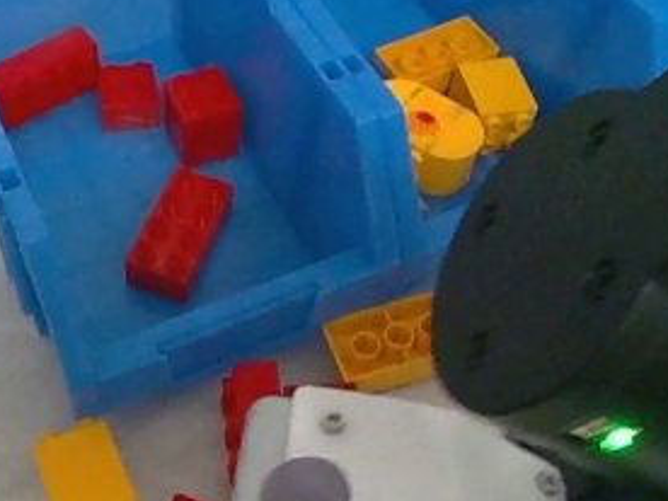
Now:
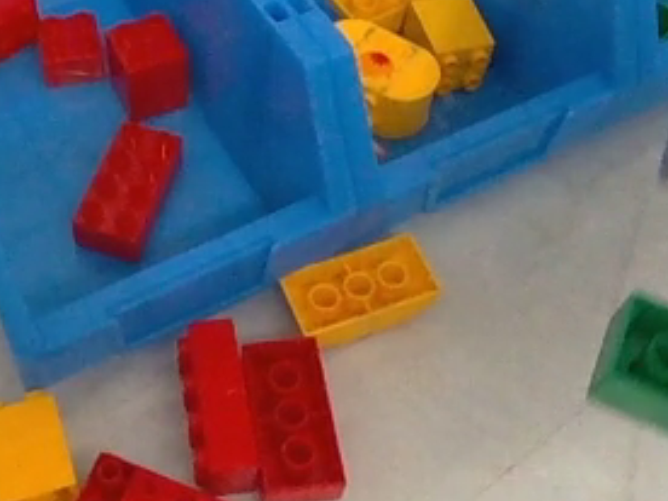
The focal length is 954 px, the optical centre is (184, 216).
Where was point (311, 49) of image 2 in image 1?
[362, 107]
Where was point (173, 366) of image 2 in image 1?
[216, 404]
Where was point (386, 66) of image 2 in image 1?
[431, 125]
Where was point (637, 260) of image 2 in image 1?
out of view
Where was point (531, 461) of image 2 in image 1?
out of view
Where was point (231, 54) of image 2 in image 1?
[284, 108]
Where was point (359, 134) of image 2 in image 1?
[405, 189]
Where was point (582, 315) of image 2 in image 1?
hidden
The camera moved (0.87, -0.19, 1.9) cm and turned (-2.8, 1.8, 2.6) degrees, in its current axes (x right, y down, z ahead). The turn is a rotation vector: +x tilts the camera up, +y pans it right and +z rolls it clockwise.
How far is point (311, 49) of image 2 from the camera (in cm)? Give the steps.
Match in image 1: (362, 107)
Lens distortion: small
With the camera's turn undone = (362, 107) rotated by (2.8, -1.8, -2.6) degrees = (326, 53)
Parallax in x = 326 - 311 = 15 px
Pixels from centre = 326 - 184 = 142 px
Depth = (focal length * move right - pixels from centre * move ahead) / parallax = (954 * 0.87 - 142 * 1.9) / 15 = (829.98 - 269.8) / 15 = 560.18 / 15 = 37.3 cm
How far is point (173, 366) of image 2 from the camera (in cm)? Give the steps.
Match in image 1: (216, 404)
Lens distortion: small
With the camera's turn undone = (216, 404) rotated by (2.8, -1.8, -2.6) degrees = (193, 355)
Parallax in x = 193 - 173 = 20 px
Pixels from centre = 193 - 184 = 9 px
Depth = (focal length * move right - pixels from centre * move ahead) / parallax = (954 * 0.87 - 9 * 1.9) / 20 = (829.98 - 17.1) / 20 = 812.88 / 20 = 40.6 cm
